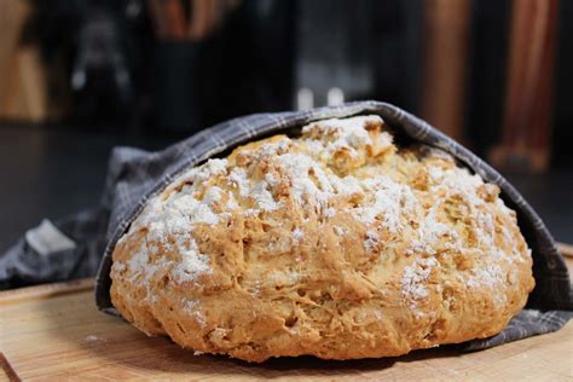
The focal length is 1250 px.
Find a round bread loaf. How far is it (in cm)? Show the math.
Location: (322, 250)
Edge pixels: (115, 258), (525, 243)
Size in the image = √((525 − 115)² + (258 − 243)²) = 410 px
Actual size ≈ 22.0 cm
Depth = focal length × actual size ÷ size in the image = 1250 × 22.0 ÷ 410 = 67.1 cm
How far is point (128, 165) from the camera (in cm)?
83.8
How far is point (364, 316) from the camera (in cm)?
65.7
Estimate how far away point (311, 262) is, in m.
0.655
